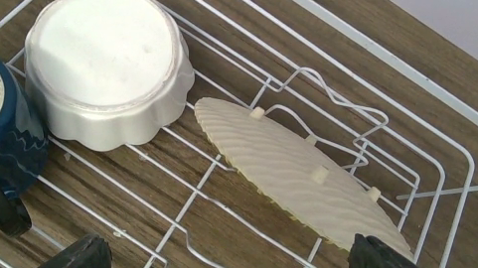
### On which side should I place a label so it stays clear of the white bowl at pixel 110,71, left or right? Return JSON.
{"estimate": "right"}

### Would the white bowl at pixel 110,71 appear on the right or left if this photo were shown unmirrored? Return JSON.
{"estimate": "left"}

